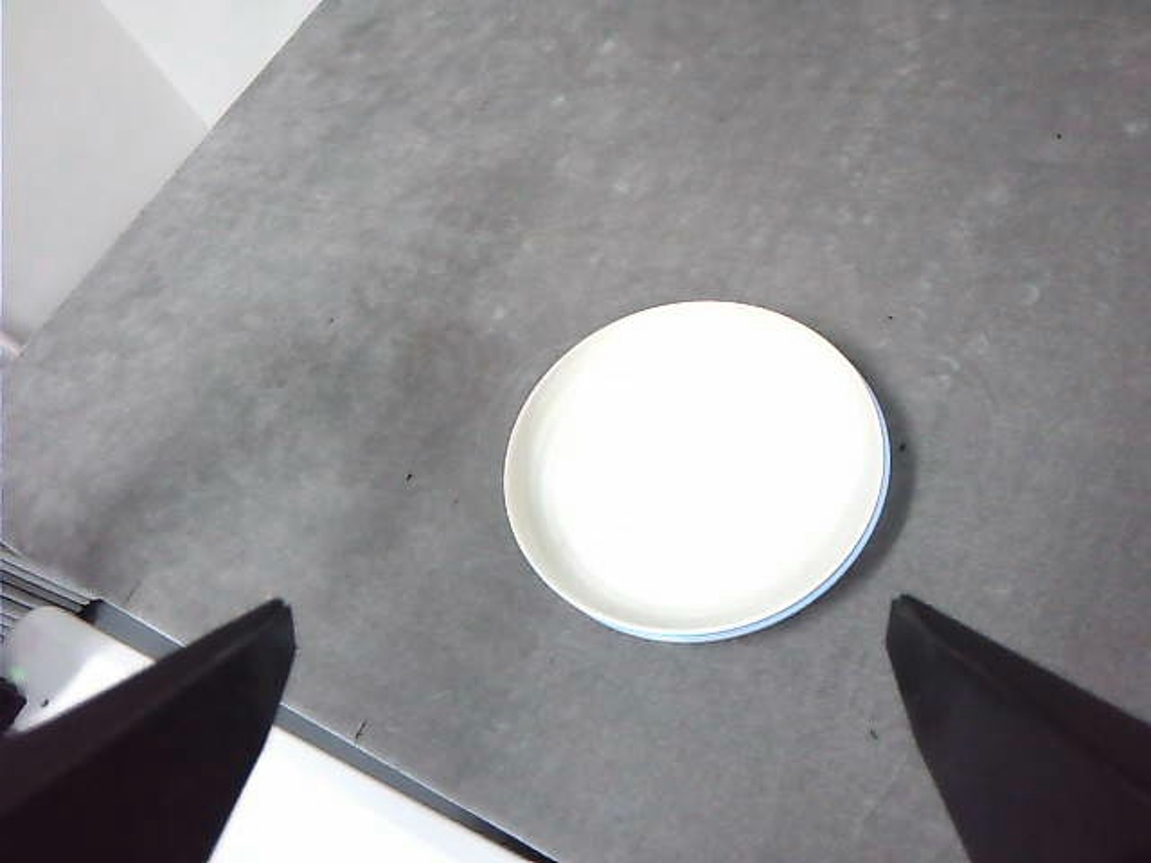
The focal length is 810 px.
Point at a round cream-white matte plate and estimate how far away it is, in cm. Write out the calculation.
Position in the image: (696, 466)
Endpoints: (568, 599), (826, 341)
Span in pixels = √((826 - 568)² + (599 - 341)²) = 365 px
Actual span ≈ 20.0 cm
Distance from the camera = focal length × actual span / span in pixels = 810 × 20.0 / 365 = 44.4 cm
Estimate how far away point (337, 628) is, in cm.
48.5
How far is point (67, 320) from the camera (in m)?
0.746
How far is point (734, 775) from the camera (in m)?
0.375
